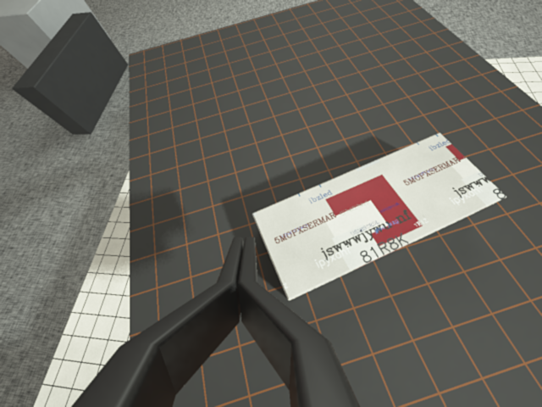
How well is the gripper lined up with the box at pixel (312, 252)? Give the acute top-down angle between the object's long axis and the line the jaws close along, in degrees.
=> Roughly 22°
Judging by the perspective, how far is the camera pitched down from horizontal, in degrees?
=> Roughly 65°
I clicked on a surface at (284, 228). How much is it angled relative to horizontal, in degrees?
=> Roughly 0°
